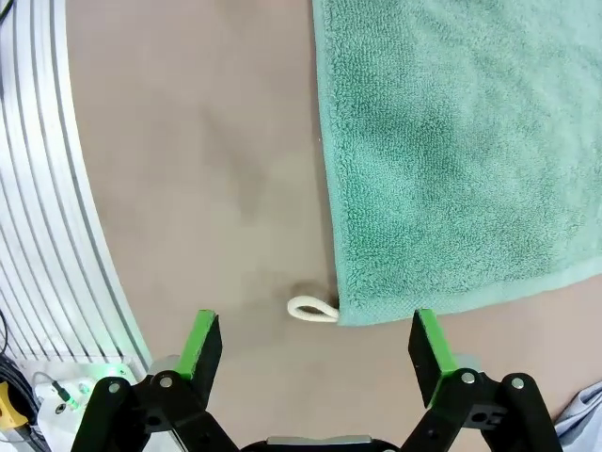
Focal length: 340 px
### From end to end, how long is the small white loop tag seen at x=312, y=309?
0.032 m.

